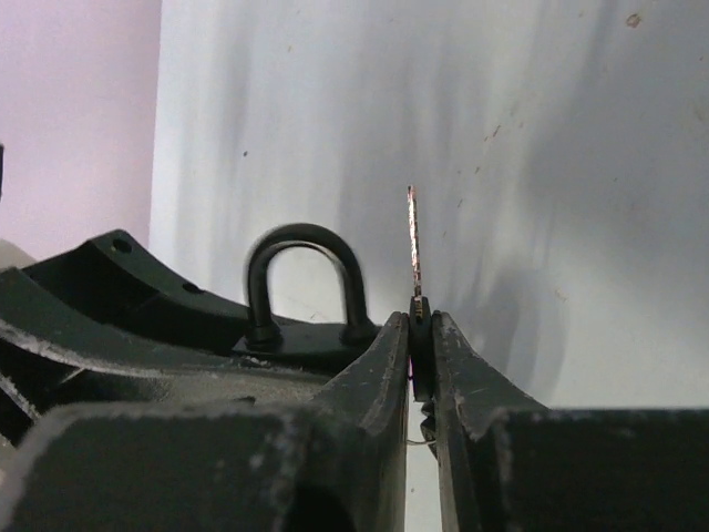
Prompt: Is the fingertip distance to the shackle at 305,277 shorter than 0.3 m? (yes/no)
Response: Yes

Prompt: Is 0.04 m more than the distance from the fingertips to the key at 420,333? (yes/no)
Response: Yes

